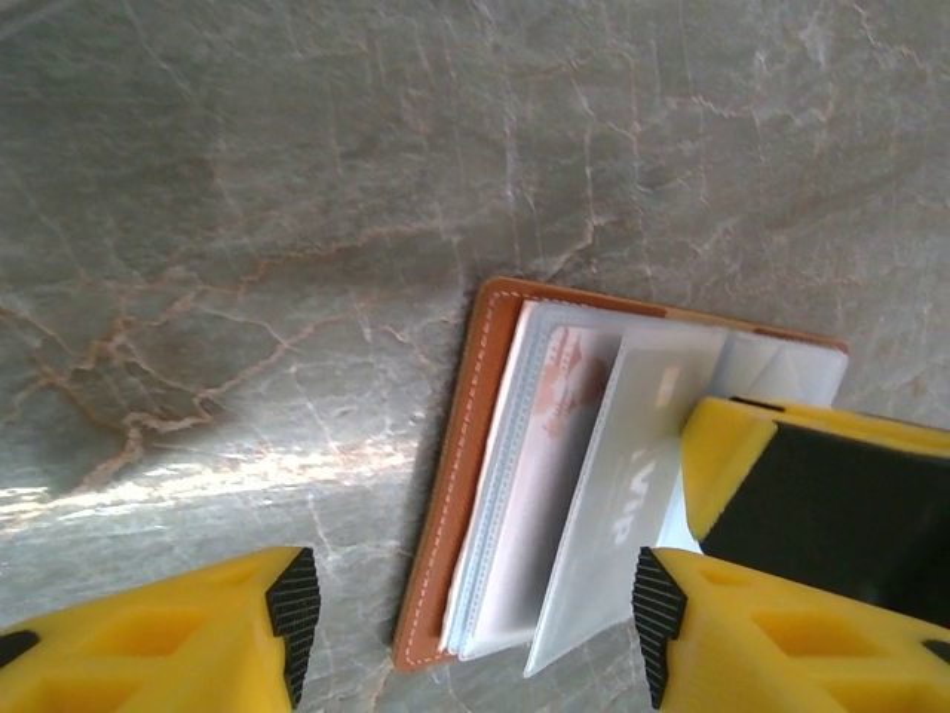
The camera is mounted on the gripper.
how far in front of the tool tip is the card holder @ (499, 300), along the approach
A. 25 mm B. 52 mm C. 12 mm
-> B
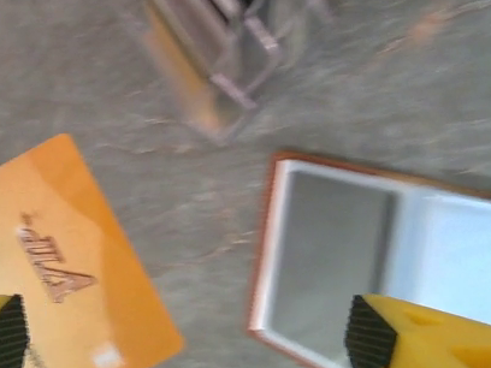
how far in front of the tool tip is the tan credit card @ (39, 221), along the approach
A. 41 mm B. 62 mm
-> B
